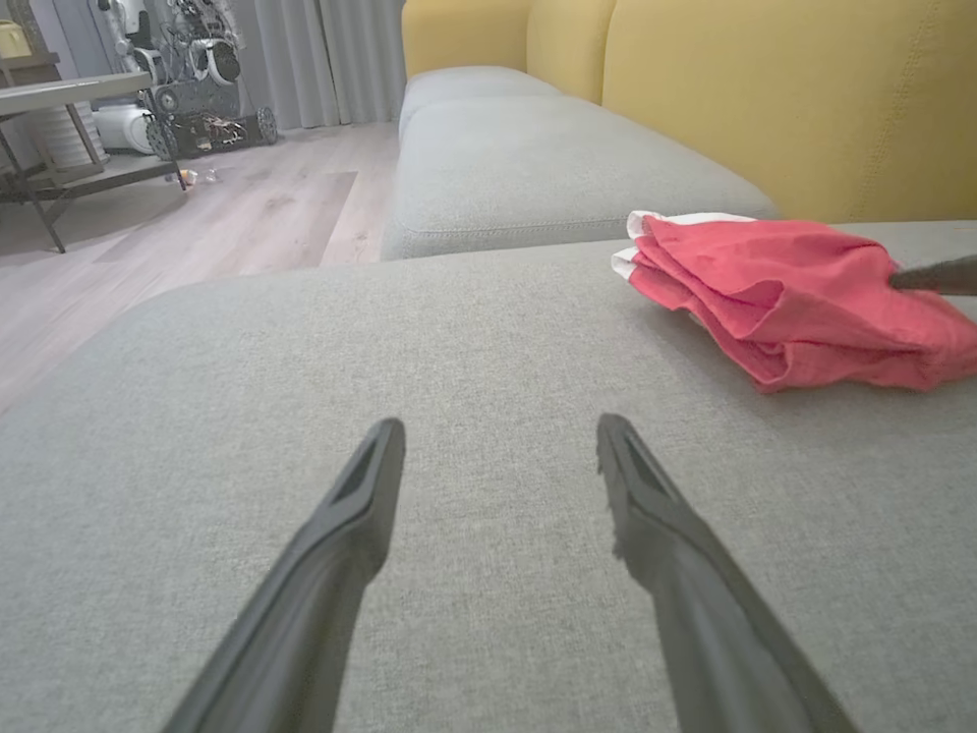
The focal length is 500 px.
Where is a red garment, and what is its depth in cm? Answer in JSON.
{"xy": [816, 339], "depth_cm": 23.2}
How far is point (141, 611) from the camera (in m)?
0.19
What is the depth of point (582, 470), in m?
0.23
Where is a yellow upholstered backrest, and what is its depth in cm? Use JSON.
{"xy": [888, 108], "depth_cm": 56.8}
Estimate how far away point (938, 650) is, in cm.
17.0
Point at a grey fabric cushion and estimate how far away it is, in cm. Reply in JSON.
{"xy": [929, 517], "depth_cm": 20.5}
